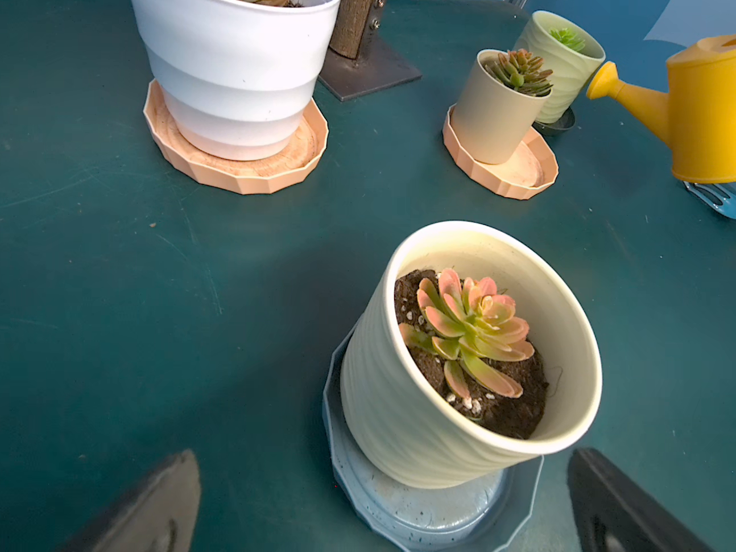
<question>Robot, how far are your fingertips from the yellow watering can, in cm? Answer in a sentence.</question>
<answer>Measured at the fingertips, my distance to the yellow watering can is 44 cm.</answer>
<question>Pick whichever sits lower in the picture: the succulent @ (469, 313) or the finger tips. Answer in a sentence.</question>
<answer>In the picture, the finger tips appear lower than the succulent @ (469, 313).</answer>
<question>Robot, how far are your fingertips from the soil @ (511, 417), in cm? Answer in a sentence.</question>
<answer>Measured at the fingertips, my distance to the soil @ (511, 417) is 10 cm.</answer>
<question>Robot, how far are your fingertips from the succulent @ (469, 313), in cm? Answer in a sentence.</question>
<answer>Measured at the fingertips, my distance to the succulent @ (469, 313) is 9 cm.</answer>
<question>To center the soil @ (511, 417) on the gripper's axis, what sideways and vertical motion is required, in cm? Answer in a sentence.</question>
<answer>To center the soil @ (511, 417) on the tool axis, the gripper moves 6 cm right and 6 cm down.</answer>
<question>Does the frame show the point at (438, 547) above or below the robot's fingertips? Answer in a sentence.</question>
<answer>The point at (438, 547) appears below the robot's fingertips in the frame.</answer>
